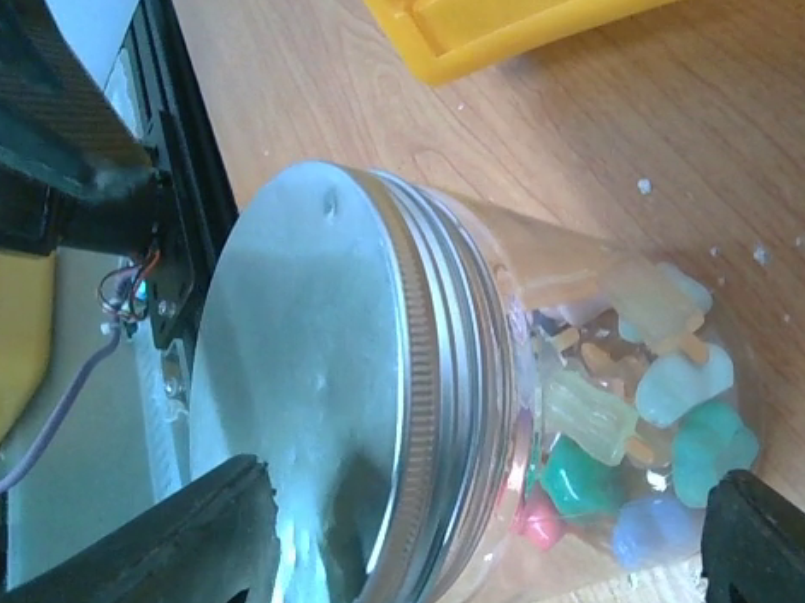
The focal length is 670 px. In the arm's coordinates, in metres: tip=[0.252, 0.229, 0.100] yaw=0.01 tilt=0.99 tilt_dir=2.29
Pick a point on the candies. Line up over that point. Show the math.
Candies: at (658, 403)
Spot straight below the gripper: (495, 502)
Gap right in the image ≈ 0.002 m
Gap up in the image ≈ 0.015 m
Image right, in the arm's axes = (cos(yaw), sin(yaw)) = (cos(0.01), sin(0.01)) = (1.000, 0.010)
Image up, in the arm's axes = (-sin(yaw), cos(yaw)) = (-0.010, 1.000)
Move = gap right * image right + gap up * image up = 0.002 * (1.000, 0.010) + 0.015 * (-0.010, 1.000) = (0.002, 0.015) m
Goal = tip + move = (0.252, 0.229) + (0.002, 0.015) = (0.254, 0.244) m
Length of the move = sqrt(0.002^2 + 0.015^2) = 0.015 m
Lined up before the move (within 0.02 m)? 0.015 < 0.02, so yes
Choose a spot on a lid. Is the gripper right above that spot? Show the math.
Lid: at (334, 403)
Spot straight below the gripper: (495, 502)
Gap right in the image ≈ -0.017 m
Gap up in the image ≈ 0.013 m
Image right, in the arm's axes = (cos(yaw), sin(yaw)) = (cos(0.01), sin(0.01)) = (1.000, 0.010)
Image up, in the arm's axes = (-sin(yaw), cos(yaw)) = (-0.010, 1.000)
Move = gap right * image right + gap up * image up = -0.017 * (1.000, 0.010) + 0.013 * (-0.010, 1.000) = (-0.017, 0.013) m
Goal = tip + move = (0.252, 0.229) + (-0.017, 0.013) = (0.235, 0.242) m
Length of the move = sqrt((-0.017)^2 + 0.013^2) = 0.021 m
Lined up (within 0.02 m)? 0.021 >= 0.02, so no
